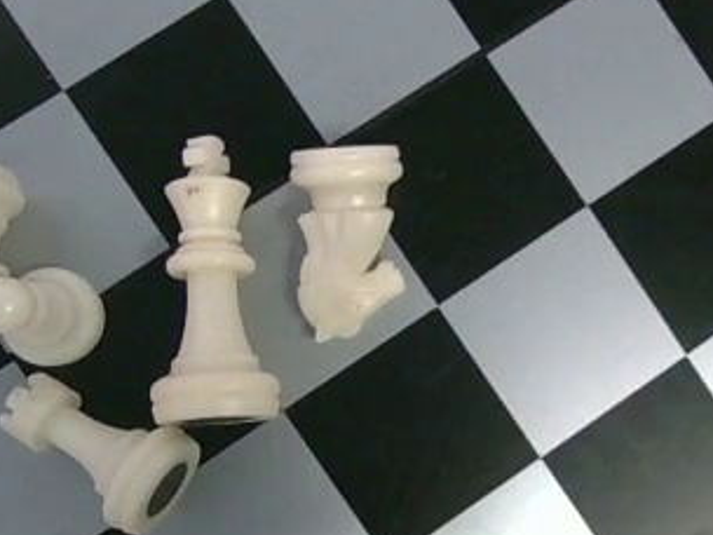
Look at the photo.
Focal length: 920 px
viewer distance to the spot at (292,444): 0.157 meters
the spot at (444,317) z-depth: 0.158 meters
measured depth of the spot at (263,346): 0.159 meters
the spot at (99,484) distance from lens: 0.145 meters
the spot at (104,43) distance from viewpoint: 0.166 meters
3D dist the spot at (99,484) to the spot at (104,43): 0.074 meters
